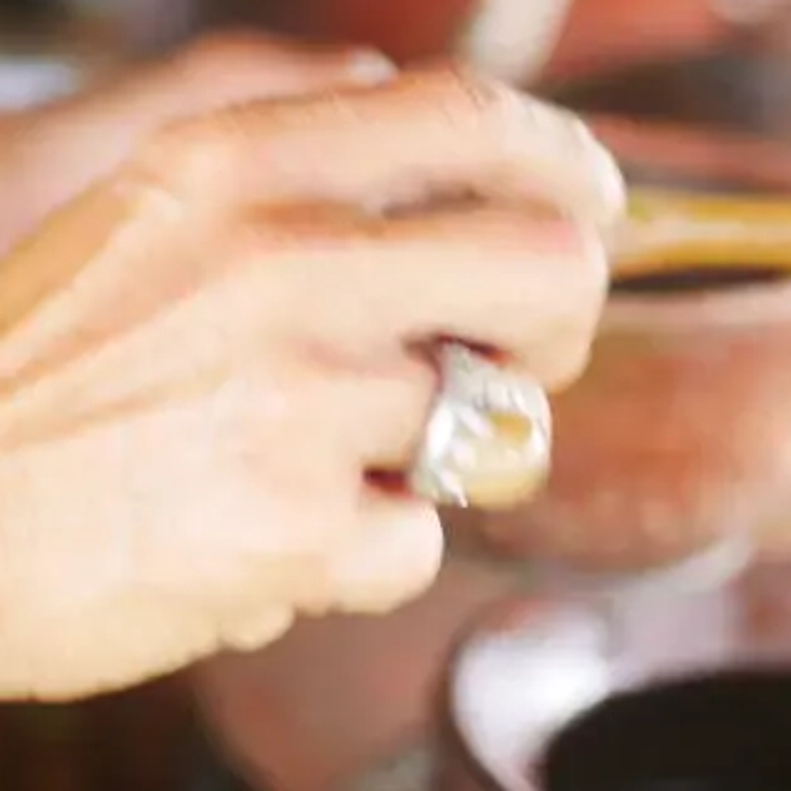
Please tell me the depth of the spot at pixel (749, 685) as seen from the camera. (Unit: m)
About 0.571 metres
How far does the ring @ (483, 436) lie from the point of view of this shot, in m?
About 0.554 metres
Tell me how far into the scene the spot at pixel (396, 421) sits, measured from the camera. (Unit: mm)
About 556 millimetres
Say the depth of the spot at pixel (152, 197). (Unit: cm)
About 55.0 centimetres
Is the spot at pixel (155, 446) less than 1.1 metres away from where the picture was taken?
Yes
